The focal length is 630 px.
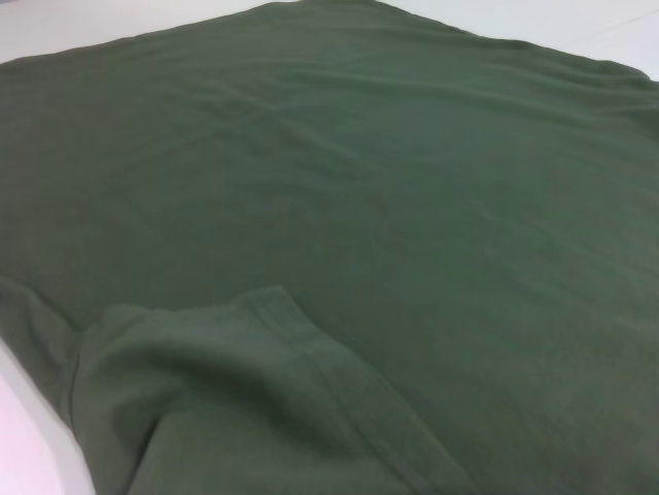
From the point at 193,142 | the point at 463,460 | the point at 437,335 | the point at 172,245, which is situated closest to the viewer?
the point at 463,460

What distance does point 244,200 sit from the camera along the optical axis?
37.4cm

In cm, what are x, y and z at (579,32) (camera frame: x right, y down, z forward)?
(24.7, -21.1, 61.2)

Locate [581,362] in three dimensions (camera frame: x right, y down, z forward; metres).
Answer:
(0.106, 0.046, 0.259)

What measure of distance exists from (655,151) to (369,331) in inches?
9.71

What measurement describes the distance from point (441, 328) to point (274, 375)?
3.04 inches

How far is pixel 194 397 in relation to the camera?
0.822 feet

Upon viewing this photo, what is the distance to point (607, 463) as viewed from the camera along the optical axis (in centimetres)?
22.1

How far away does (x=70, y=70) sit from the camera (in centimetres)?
55.7

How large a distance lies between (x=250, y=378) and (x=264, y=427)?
25mm

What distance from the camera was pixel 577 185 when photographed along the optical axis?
374mm

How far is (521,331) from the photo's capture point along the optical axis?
275 millimetres

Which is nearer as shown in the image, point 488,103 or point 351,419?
point 351,419

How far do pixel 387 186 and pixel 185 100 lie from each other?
204 millimetres

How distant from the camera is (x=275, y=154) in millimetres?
423

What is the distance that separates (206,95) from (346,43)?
165 millimetres

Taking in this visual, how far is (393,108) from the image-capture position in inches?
18.73

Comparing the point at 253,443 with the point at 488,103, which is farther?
the point at 488,103

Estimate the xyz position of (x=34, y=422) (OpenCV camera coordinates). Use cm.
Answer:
(-11.2, 6.6, 24.6)

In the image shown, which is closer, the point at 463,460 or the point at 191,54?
the point at 463,460

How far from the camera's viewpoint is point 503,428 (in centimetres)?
23.4

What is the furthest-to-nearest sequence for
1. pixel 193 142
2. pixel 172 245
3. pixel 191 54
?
pixel 191 54, pixel 193 142, pixel 172 245
